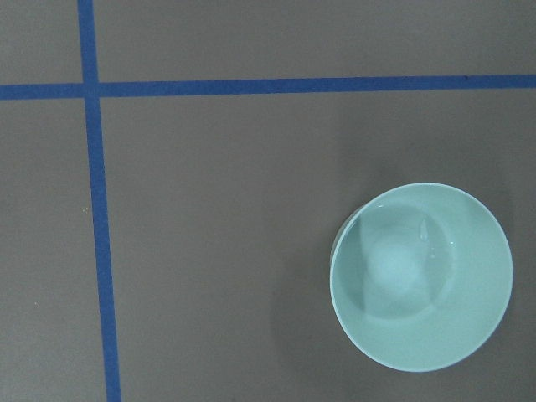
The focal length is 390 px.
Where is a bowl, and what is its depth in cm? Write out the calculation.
Location: (421, 275)
Endpoints: (330, 277), (512, 277)
Size in the image = 512 - 330 = 182 px
True size ≈ 12.0 cm
Depth = focal length · true size / size in the image = 390 · 12.0 / 182 = 25.7 cm
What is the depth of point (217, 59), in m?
0.27
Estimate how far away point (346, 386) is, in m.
0.29
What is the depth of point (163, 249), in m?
0.28
